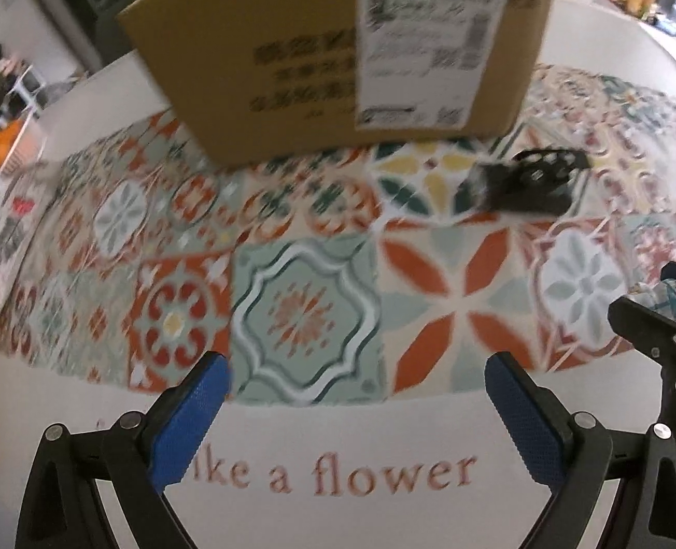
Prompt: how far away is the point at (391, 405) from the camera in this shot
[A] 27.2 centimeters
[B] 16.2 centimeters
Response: B

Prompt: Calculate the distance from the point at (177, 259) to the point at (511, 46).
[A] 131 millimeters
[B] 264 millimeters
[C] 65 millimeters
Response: B

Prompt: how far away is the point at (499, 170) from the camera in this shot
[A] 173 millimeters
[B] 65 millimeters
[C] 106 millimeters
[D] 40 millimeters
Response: A

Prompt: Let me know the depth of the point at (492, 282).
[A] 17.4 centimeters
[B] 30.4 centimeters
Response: A

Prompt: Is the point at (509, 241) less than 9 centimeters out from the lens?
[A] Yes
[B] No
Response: B

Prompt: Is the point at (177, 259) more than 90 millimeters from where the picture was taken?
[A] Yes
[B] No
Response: A

